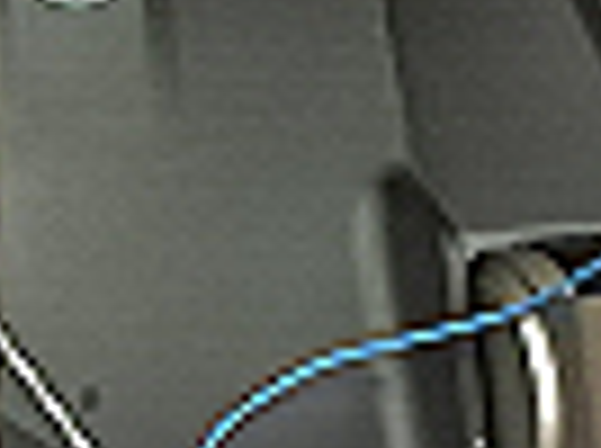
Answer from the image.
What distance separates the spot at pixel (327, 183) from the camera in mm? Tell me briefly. Estimated at 438 mm.
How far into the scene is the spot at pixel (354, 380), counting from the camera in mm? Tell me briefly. Roughly 396 mm.
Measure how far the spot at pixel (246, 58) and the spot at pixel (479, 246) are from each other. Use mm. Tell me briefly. Around 175 mm, point to point.
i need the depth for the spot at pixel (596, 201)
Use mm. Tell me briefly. Looks like 507 mm.
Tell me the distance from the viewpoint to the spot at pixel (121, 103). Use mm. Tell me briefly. 432 mm or so.
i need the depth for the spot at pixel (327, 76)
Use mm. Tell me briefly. Approximately 457 mm.
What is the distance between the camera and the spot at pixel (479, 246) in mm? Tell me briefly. Estimated at 479 mm.
